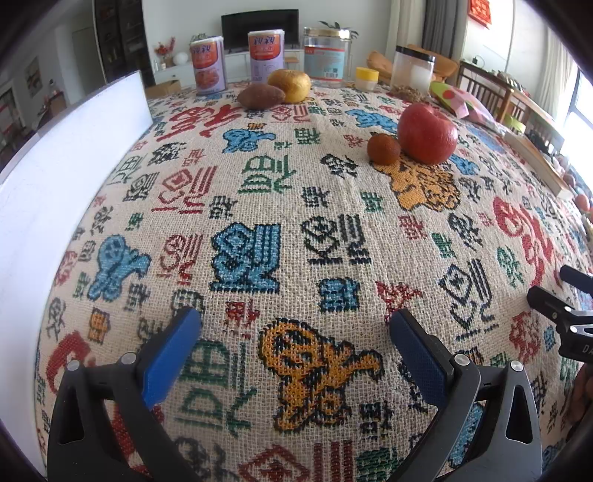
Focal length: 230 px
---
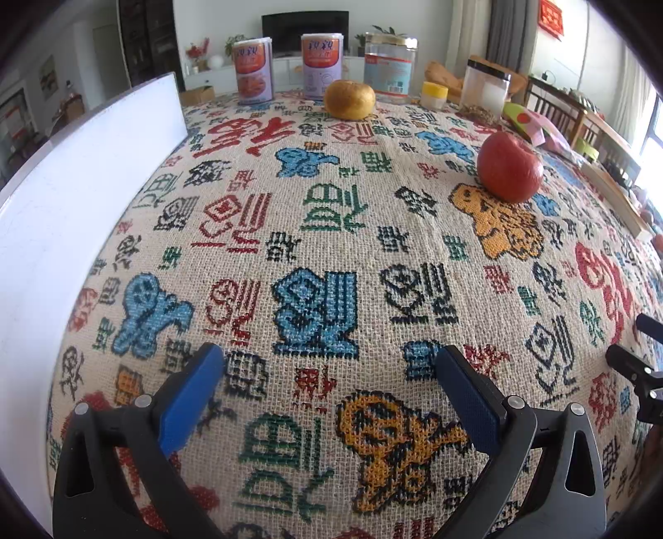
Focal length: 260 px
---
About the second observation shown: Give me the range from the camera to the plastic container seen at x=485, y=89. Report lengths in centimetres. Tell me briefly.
That's 28.6cm.
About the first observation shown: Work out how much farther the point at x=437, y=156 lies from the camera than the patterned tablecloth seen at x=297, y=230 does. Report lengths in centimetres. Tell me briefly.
Around 3.4cm deeper.
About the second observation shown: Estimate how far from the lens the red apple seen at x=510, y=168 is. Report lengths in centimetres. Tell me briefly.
About 15.5cm from the camera.
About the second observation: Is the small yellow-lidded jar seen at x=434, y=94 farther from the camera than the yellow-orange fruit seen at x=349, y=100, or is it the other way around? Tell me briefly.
Probably the small yellow-lidded jar.
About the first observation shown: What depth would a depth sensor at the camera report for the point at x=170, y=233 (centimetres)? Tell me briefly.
Roughly 14.3cm from the viewpoint.
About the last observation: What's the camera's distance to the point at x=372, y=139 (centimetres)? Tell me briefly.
Maybe 24.0cm.
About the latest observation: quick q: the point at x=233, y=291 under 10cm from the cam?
No
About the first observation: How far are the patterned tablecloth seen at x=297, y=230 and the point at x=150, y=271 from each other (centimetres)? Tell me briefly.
Roughly 9.8cm in a straight line.
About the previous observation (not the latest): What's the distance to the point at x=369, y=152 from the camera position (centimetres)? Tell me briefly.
About 18.7cm.
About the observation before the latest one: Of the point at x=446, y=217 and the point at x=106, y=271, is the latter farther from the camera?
No
